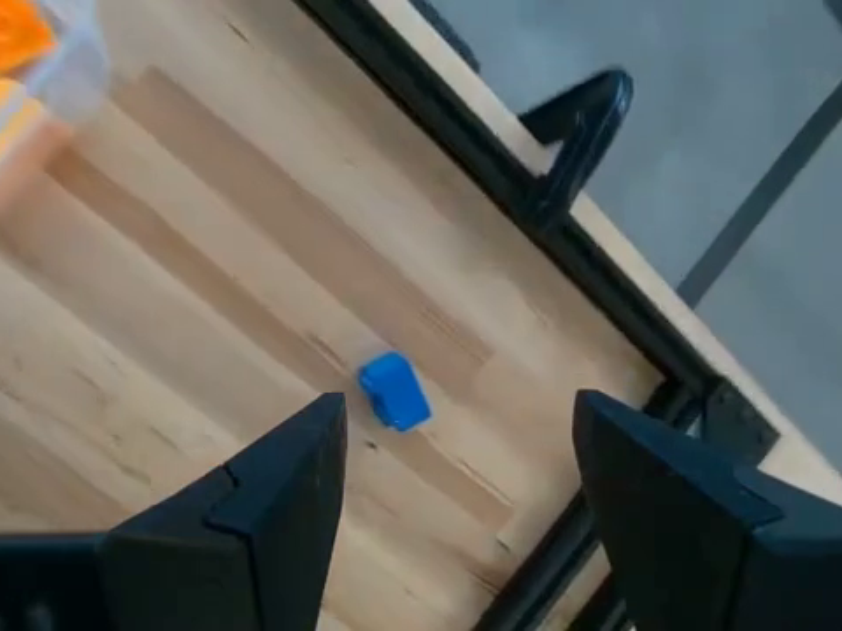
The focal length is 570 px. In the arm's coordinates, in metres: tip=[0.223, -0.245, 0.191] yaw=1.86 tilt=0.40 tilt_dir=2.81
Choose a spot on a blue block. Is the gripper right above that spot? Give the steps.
Blue block: at (393, 389)
Where the gripper would land: (340, 337)
Gap right in the picture ≈ 0.022 m
Gap up in the picture ≈ -0.023 m
Picture right, in the arm's axes = (cos(yaw), sin(yaw)) = (cos(1.86), sin(1.86)) = (-0.285, 0.958)
Picture up, in the arm's axes = (-sin(yaw), cos(yaw)) = (-0.958, -0.285)
Move = gap right × picture right + gap up × picture up = 0.022 × (-0.285, 0.958) + (-0.023) × (-0.958, -0.285) = (0.016, 0.028) m
Goal = tip + move = (0.223, -0.245) + (0.016, 0.028) = (0.239, -0.217) m
Distance to move = √(0.016² + 0.028²) = 0.032 m
Lined up (within 0.02 m)? 0.032 ≥ 0.02, so no
